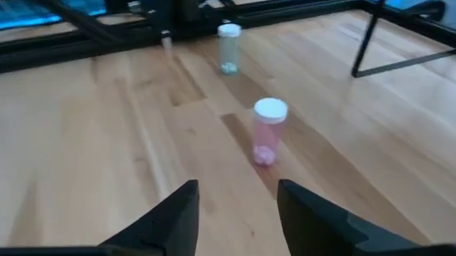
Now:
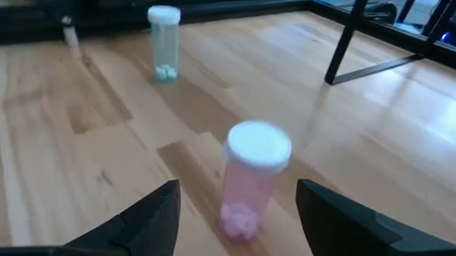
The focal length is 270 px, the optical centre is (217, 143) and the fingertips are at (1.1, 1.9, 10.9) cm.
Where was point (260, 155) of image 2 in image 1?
[271, 113]
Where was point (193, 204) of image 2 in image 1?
[238, 146]
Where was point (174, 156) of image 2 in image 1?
[229, 121]
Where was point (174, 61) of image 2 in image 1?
[234, 60]
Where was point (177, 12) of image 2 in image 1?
[237, 28]
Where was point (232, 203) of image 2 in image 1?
[260, 145]
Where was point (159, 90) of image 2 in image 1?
[223, 80]
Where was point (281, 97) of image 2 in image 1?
[310, 86]
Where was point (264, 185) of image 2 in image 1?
[273, 130]
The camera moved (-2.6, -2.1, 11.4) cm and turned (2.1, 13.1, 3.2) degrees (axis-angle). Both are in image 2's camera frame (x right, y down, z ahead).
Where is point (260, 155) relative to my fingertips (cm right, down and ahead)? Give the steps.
Same point in image 1: (271, 113)
Lens distortion: small
Corrected for the turn = (271, 113) rotated by (-2.1, -13.1, -3.2) degrees = (207, 122)
Disparity in x = 207 - 260 = -53 px
Pixels from centre = 207 - 217 = -10 px
Depth = (focal length * move right - pixels from centre * move ahead) / disparity = (270 * (-2.6) - (-10) * 11.4) / (-53) = (-702 - (-114)) / (-53) = -588 / (-53) = 11.1 cm
Right of the camera = (x - centre x) * depth / focal length = (260 - 217) * 11.1 / 270 = 1.8 cm
Down from the camera = (y - centre y) * depth / focal length = (155 - 143) * 11.1 / 270 = 0.5 cm
From the fingertips = (right, down, depth) - fingertips = (1.8, 0.5, 11.1) - (1.1, 1.9, 10.9) = (0.7, -1.4, 0.2) cm
Between the fingers? maybe
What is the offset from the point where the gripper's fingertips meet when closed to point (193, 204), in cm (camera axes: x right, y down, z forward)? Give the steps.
Same point in image 1: (238, 146)
Lens distortion: small
Corrected for the turn = (238, 146) rotated by (-2.1, -13.1, -3.2) degrees = (176, 157)
Disparity in y = 157 - 204 = -47 px
Pixels from centre = 157 - 143 = 14 px
Depth = (focal length * move down - pixels from centre * move ahead) / disparity = (270 * (-2.1) - 14 * 11.4) / (-47) = (-567 - 159.6) / (-47) = -726.6 / (-47) = 15.5 cm
Right of the camera = (x - centre x) * depth / focal length = (193 - 217) * 15.5 / 270 = -1.4 cm
Down from the camera = (y - centre y) * depth / focal length = (204 - 143) * 15.5 / 270 = 3.5 cm
From the fingertips = (right, down, depth) - fingertips = (-1.4, 3.5, 15.5) - (1.1, 1.9, 10.9) = (-2.5, 1.6, 4.6) cm
Between the fingers? no
